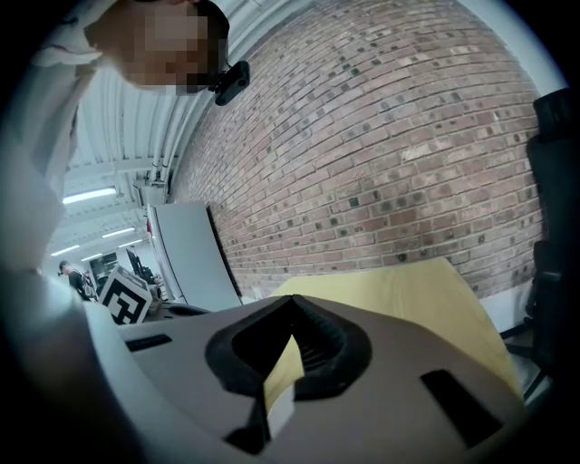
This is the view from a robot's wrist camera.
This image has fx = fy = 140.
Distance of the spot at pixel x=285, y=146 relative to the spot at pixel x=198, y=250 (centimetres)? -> approximately 117.6 cm
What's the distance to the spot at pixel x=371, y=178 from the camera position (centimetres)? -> approximately 51.0 cm
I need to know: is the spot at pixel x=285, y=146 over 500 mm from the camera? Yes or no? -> yes
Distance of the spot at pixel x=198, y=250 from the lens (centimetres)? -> approximately 113.0 cm
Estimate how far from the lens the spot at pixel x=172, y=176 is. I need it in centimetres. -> approximately 218.5 cm
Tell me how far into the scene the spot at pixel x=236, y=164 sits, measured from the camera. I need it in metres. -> approximately 0.959 m
